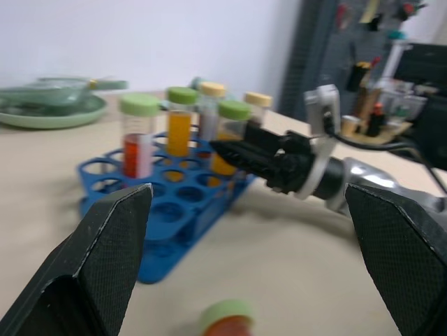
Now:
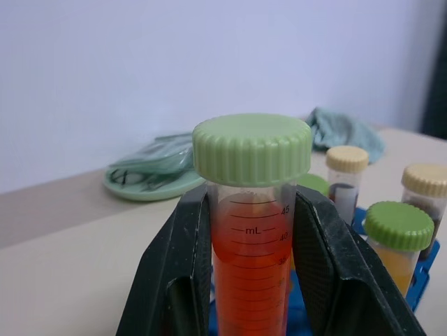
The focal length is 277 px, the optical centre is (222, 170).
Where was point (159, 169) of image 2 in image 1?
[47, 101]
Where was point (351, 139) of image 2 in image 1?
hidden
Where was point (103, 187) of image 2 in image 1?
out of view
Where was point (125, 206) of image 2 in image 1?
[8, 132]
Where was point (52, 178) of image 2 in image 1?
out of view
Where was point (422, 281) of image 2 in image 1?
hidden
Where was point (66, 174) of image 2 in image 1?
out of view
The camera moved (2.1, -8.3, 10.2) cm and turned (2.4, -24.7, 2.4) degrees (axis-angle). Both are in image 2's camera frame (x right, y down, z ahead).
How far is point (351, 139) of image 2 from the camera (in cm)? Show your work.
Same point in image 1: hidden, so can't triangulate
Estimated depth ≈ 54.2 cm
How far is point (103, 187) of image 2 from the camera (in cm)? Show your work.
Same point in image 1: out of view, so can't triangulate
Estimated depth ≈ 47.6 cm
